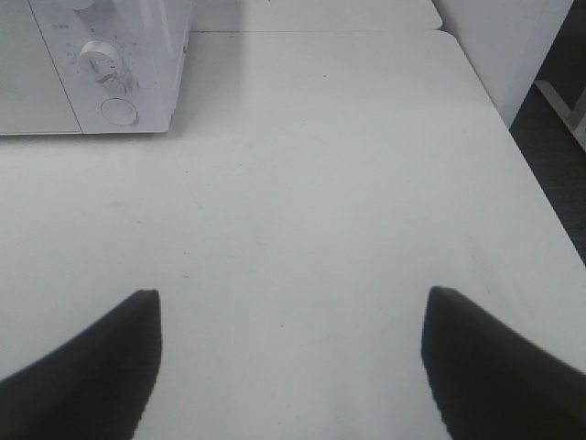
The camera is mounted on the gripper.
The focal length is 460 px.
Operator: Can you tell how far the spot at 262,257 is from the camera?
A. 42.3 centimeters
B. 25.9 centimeters
Robot: A.
Operator: Can you tell how far the spot at 336,364 is from the camera?
A. 21.5 centimeters
B. 59.7 centimeters
C. 12.9 centimeters
D. 35.8 centimeters
Robot: D.
Operator: Can you tell how far the spot at 249,170 is from the camera?
A. 72.5 centimeters
B. 49.8 centimeters
Robot: B.
Operator: Can you tell how far the spot at 370,261 is from the camera?
A. 42.2 centimeters
B. 19.2 centimeters
C. 8.8 centimeters
D. 4.0 centimeters
Robot: A.
Operator: Can you tell how far the spot at 92,319 is from the camera?
A. 38.0 centimeters
B. 18.9 centimeters
C. 76.5 centimeters
D. 153.8 centimeters
Robot: A.
